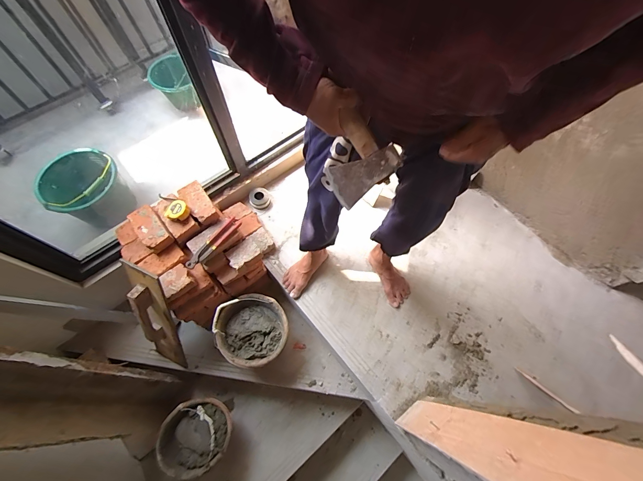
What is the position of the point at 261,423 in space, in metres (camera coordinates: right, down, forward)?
(-0.240, 0.735, 1.204)

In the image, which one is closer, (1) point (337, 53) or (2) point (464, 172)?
(1) point (337, 53)

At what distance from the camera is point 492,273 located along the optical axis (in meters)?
1.174

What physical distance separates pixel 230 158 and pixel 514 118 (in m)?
0.987

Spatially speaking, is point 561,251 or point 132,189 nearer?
point 561,251

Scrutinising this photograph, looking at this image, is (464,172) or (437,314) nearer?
(464,172)

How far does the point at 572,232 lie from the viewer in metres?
1.116

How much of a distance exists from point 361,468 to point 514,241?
1.168 meters

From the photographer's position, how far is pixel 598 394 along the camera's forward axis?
0.992m

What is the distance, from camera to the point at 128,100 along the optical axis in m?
1.611

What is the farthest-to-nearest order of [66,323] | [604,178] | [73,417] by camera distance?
[66,323] → [604,178] → [73,417]

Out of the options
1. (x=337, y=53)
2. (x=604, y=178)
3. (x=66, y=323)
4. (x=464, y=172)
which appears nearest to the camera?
(x=337, y=53)

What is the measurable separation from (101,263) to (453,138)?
1.115 m

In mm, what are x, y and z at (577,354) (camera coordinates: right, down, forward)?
(889, 398, 1045)

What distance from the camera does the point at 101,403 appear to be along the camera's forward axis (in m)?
0.875

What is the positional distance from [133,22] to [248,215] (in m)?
1.350

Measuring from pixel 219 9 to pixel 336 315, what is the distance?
37.17 inches

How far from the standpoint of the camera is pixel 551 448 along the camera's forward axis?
0.355 meters

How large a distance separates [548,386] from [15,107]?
2495 mm

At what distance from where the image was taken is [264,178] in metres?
1.301

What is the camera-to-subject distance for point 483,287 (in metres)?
1.144

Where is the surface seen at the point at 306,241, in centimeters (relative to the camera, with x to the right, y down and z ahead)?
(-4.8, 0.4, 97.1)

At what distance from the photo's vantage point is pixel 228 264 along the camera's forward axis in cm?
103.2
